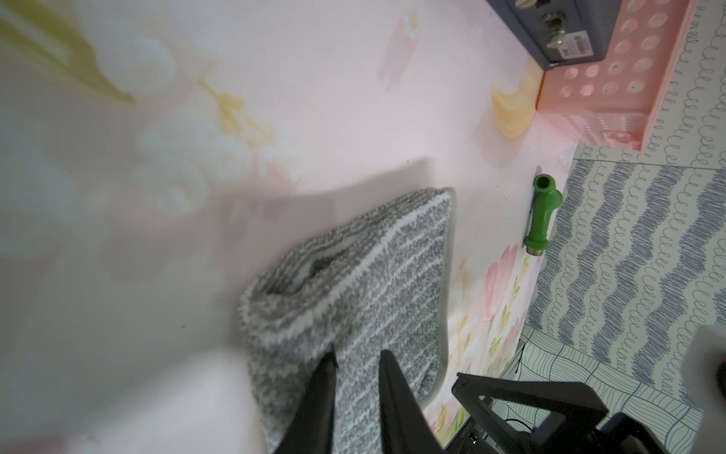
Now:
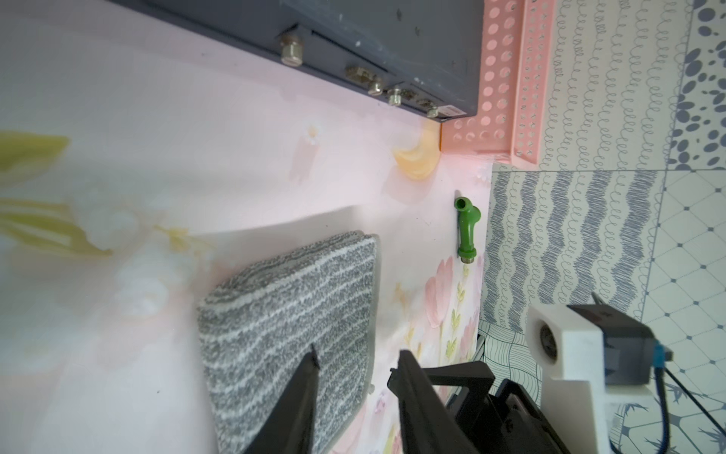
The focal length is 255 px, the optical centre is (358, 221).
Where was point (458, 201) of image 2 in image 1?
[540, 179]
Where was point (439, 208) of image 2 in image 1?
[519, 181]
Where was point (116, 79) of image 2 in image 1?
out of view
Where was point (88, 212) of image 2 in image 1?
[101, 17]
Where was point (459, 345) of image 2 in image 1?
[502, 345]
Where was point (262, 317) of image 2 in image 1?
moved
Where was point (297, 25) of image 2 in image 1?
out of view
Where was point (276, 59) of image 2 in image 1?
out of view
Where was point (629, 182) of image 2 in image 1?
out of view
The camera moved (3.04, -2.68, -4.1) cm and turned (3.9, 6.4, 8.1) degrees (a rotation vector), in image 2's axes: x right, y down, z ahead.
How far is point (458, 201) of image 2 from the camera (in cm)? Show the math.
Match in image 1: (540, 179)
Lens distortion: small
Corrected for the turn = (540, 179) rotated by (-3.9, -6.4, -8.1) degrees = (493, 178)
Parallax in x = 493 − 458 = 35 px
Pixels from centre = 493 − 358 = 135 px
Depth = (focal length × move right − pixels from centre × move ahead) ÷ parallax = (255 × 3.04 − 135 × (-4.1)) ÷ 35 = (775.2 − (-553.5)) ÷ 35 = 1328.7 ÷ 35 = 38.0 cm
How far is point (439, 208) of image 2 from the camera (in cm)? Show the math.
Match in image 1: (519, 181)
Lens distortion: small
Corrected for the turn = (519, 181) rotated by (-3.9, -6.4, -8.1) degrees = (475, 182)
Parallax in x = 475 − 439 = 36 px
Pixels from centre = 475 − 358 = 117 px
Depth = (focal length × move right − pixels from centre × move ahead) ÷ parallax = (255 × 3.04 − 117 × (-4.1)) ÷ 36 = (775.2 − (-479.7)) ÷ 36 = 1254.9 ÷ 36 = 34.9 cm
